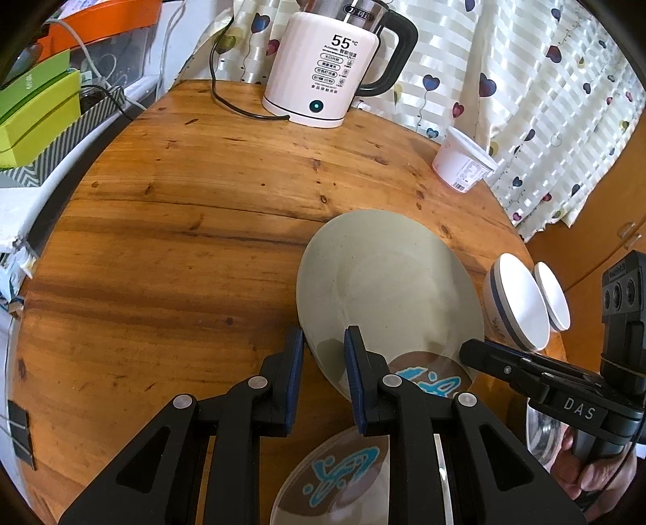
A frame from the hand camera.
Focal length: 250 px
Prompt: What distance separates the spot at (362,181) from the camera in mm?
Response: It's 289 mm away.

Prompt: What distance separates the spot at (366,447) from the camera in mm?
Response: It's 118 mm away.

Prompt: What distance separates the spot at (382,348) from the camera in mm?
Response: It's 148 mm away.

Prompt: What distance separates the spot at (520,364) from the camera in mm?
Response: It's 105 mm away.

